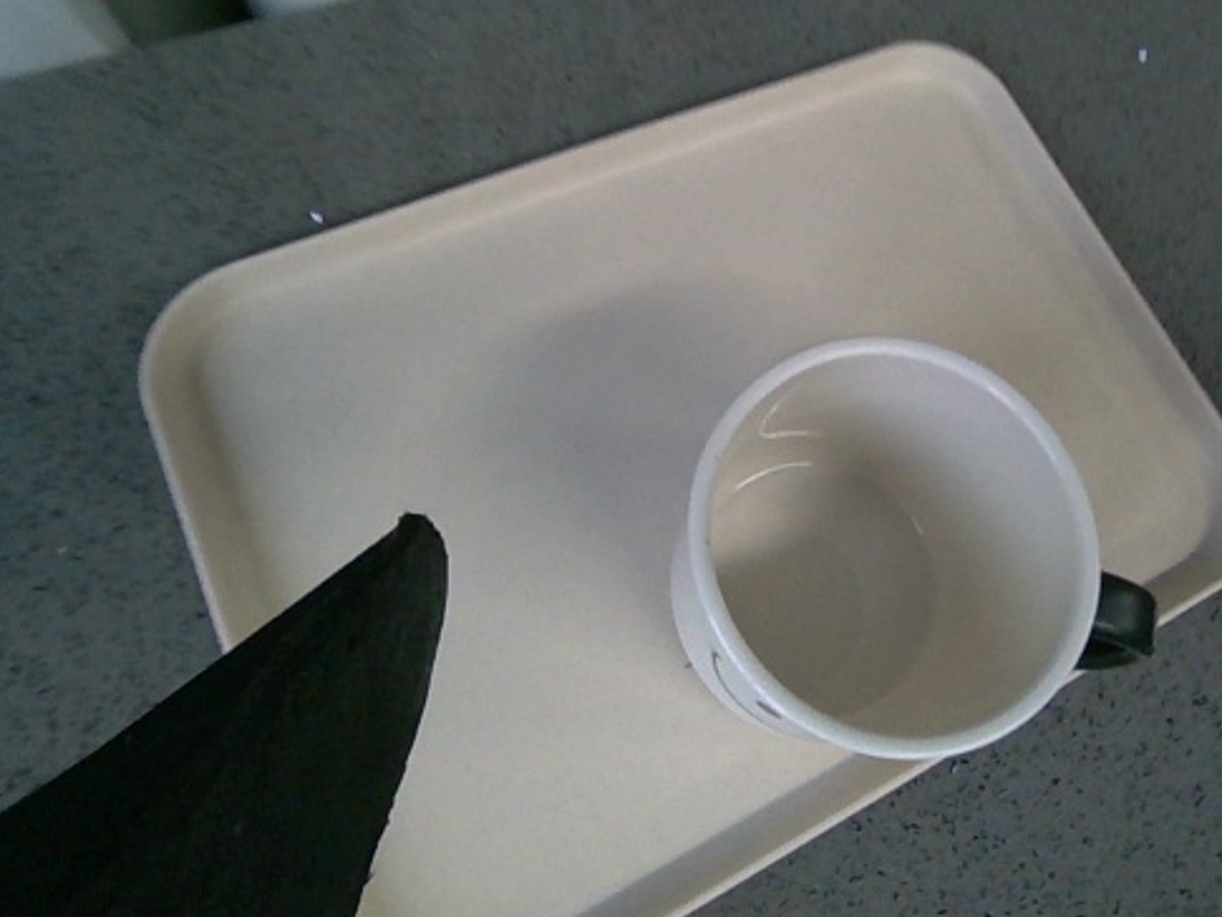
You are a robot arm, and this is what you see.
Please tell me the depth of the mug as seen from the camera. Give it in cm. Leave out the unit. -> 30.2
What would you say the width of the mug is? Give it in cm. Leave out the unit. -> 11.0
